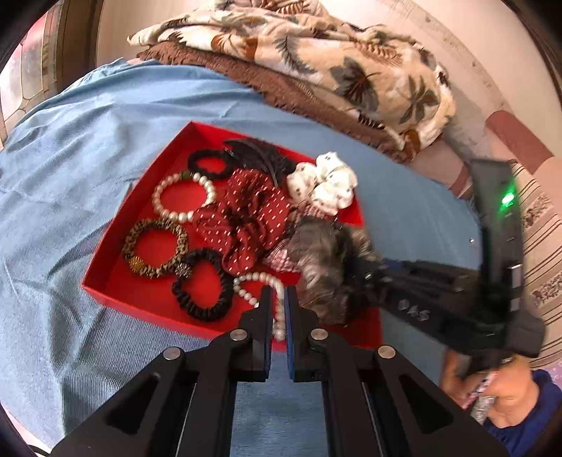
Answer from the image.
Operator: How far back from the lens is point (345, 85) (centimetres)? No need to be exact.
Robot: Somewhere near 38 centimetres.
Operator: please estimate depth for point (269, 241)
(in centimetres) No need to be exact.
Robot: 18 centimetres from the camera.
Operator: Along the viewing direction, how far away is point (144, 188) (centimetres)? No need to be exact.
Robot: Roughly 17 centimetres from the viewpoint.
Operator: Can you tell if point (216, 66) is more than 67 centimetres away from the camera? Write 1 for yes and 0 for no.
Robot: 0
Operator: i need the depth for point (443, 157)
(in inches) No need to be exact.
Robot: About 21 inches from the camera.
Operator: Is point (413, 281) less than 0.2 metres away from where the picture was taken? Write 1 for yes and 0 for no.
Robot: 1
